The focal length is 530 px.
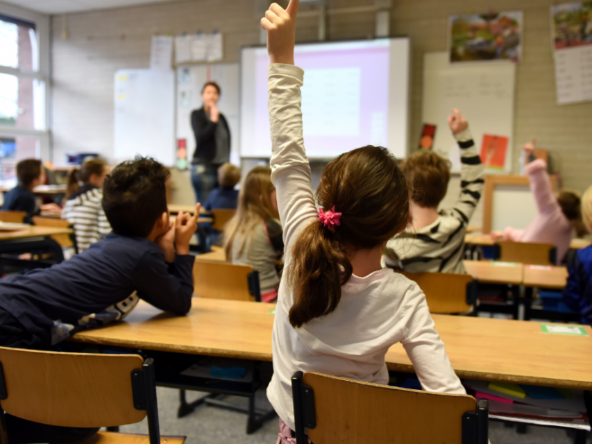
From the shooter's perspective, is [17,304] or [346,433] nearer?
[346,433]

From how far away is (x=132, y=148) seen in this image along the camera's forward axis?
7024 mm

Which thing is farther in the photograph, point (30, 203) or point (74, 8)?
point (74, 8)

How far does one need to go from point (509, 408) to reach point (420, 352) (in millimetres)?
465

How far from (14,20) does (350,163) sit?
771cm

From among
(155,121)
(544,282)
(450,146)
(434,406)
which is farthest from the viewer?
(155,121)

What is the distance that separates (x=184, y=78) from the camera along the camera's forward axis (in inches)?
264

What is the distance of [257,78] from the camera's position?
243 inches

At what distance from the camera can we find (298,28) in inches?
237

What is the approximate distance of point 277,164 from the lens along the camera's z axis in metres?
1.03

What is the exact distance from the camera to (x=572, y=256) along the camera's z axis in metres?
2.14

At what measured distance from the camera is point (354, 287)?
97 centimetres

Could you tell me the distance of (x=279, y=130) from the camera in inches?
40.6

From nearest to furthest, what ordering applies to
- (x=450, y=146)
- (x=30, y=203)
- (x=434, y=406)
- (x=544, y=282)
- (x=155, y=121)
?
(x=434, y=406) → (x=544, y=282) → (x=30, y=203) → (x=450, y=146) → (x=155, y=121)

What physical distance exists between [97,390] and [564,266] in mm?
2652

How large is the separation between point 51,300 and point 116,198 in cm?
33

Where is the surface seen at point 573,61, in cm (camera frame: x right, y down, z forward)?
(268, -155, 505)

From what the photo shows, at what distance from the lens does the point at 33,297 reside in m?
1.36

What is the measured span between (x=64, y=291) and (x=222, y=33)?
563cm

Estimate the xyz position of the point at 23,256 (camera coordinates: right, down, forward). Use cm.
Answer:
(-222, 28, 444)

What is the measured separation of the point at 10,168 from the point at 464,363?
24.2ft

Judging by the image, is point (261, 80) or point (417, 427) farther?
point (261, 80)

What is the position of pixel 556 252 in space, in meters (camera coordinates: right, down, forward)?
(1.51, 0.18, 3.04)
